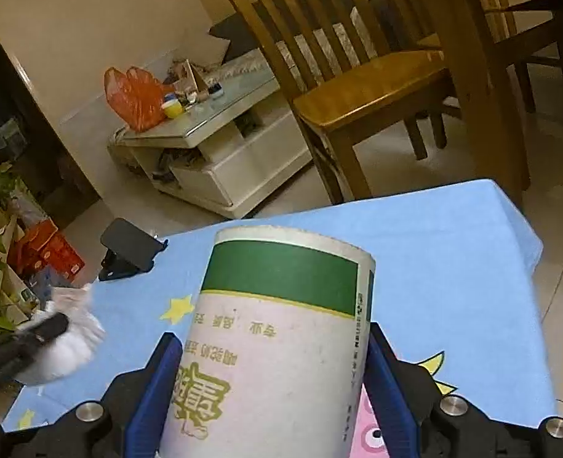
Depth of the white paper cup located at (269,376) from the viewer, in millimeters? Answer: 84
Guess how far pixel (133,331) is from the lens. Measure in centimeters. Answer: 44.3
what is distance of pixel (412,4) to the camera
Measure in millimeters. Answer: 1056
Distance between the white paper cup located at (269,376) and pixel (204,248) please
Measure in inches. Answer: 18.0
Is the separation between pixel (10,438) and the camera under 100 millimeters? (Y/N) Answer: Y
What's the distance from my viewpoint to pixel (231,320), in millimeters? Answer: 92
